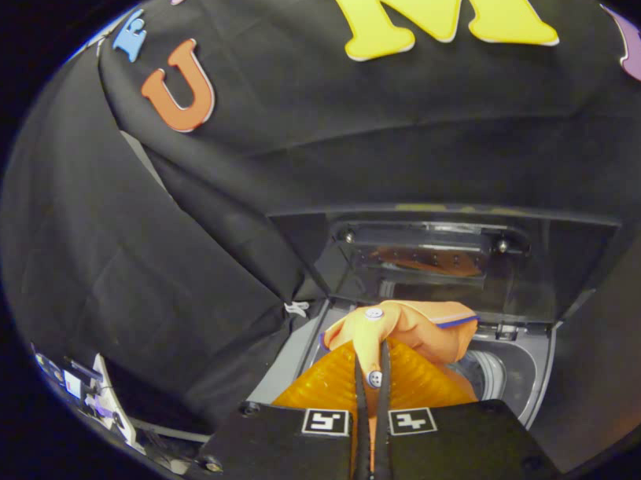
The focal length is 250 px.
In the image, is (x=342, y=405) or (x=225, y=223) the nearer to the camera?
(x=342, y=405)

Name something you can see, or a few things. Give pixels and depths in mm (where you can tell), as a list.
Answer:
- orange garment [415,327]
- drum [490,375]: 236 mm
- washing machine [533,362]: 186 mm

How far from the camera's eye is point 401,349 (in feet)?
0.384

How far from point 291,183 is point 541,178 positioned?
602 millimetres

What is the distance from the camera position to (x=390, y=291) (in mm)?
301

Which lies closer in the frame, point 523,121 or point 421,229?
point 421,229

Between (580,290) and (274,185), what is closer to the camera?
(580,290)

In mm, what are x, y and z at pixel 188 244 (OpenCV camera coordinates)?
(-496, 20, 845)

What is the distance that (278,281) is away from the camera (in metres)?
1.074

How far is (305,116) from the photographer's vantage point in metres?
0.473

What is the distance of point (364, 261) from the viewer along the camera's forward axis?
0.893 feet

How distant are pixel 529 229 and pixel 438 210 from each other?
0.078 meters

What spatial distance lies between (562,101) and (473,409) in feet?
1.732

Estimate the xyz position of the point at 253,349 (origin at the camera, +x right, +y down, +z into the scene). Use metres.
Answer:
(-0.375, 0.635, 1.167)

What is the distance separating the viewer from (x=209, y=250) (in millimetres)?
895

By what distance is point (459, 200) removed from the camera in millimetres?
493

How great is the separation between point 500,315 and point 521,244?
0.134 m

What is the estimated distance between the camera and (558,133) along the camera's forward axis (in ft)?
0.875
